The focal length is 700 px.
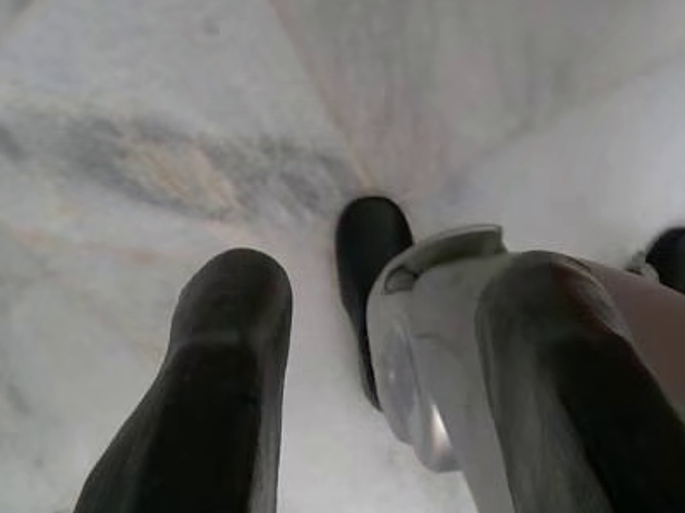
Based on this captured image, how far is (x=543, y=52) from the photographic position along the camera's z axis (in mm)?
617

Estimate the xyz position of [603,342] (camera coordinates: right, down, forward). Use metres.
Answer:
(0.029, 0.010, 0.077)

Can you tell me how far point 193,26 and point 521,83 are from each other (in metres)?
0.294

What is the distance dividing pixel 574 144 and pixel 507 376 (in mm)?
579

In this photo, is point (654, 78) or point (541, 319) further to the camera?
point (654, 78)

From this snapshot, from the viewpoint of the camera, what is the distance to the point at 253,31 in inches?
24.25

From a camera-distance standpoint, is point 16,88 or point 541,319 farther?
point 16,88

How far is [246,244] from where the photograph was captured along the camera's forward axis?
2.090 ft

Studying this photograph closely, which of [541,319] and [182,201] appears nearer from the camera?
[541,319]

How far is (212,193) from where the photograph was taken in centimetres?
63.2

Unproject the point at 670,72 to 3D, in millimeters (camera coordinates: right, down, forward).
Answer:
(291, -163, 621)

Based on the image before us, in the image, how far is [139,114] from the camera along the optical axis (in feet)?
2.051

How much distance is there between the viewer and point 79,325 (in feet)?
2.129

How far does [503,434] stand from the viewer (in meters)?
0.095

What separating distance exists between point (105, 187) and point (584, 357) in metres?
0.613

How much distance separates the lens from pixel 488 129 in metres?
0.625

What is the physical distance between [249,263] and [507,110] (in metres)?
0.563

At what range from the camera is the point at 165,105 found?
62.4 centimetres

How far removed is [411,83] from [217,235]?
0.221 meters

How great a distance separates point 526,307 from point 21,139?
636 mm

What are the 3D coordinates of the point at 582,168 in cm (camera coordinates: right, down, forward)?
(21.6, -7.8, 62.9)
